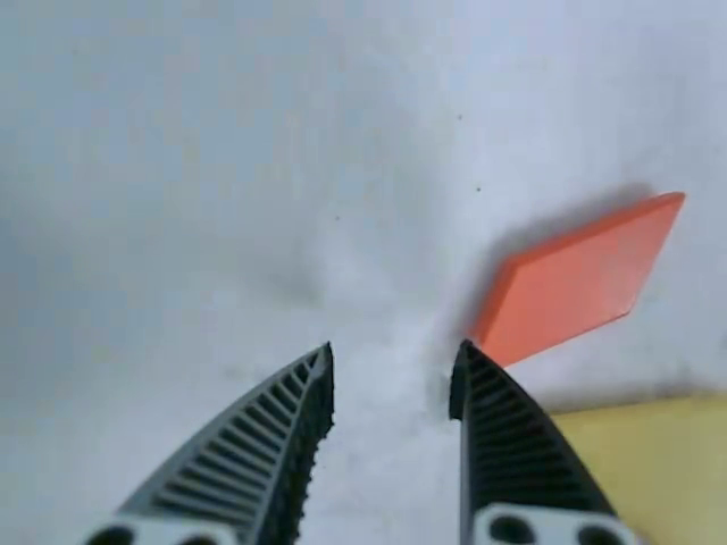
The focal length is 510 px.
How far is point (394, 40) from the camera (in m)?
0.129
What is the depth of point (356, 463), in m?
0.148
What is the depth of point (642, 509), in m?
0.156
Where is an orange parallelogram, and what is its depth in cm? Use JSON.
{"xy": [579, 279], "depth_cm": 13.4}
